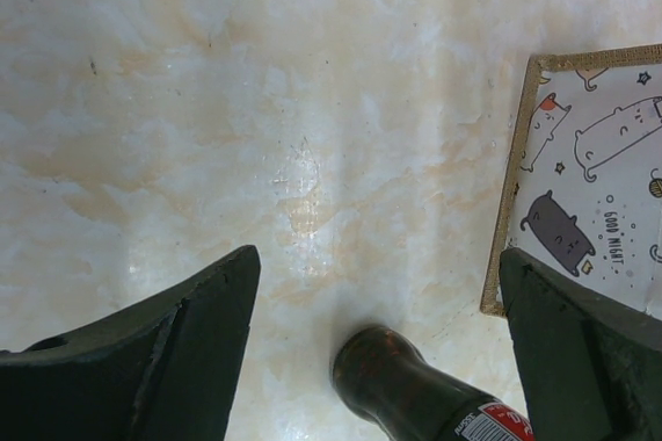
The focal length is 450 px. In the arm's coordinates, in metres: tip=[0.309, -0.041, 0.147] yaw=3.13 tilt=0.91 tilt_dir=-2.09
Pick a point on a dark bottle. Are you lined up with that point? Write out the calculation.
Dark bottle: pixel (452, 429)
Where the gripper would land if it went straight down: (259, 214)
Offset right in the picture ≈ 0.062 m
Offset up in the picture ≈ -0.100 m
Picture right, in the arm's axes = (cos(yaw), sin(yaw)) = (cos(3.13), sin(3.13)) = (-1.000, 0.012)
Picture up, in the arm's axes = (-sin(yaw), cos(yaw)) = (-0.012, -1.000)
Move = offset right × picture right + offset up × picture up = 0.062 × (-1.000, 0.012) + (-0.100) × (-0.012, -1.000) = (-0.061, 0.101) m
Goal = tip + move = (0.309, -0.041) + (-0.061, 0.101) = (0.248, 0.060) m
Length of the move = √((-0.061)² + 0.101²) = 0.118 m
Lined up (within 0.02 m)? 0.118 ≥ 0.02, so no
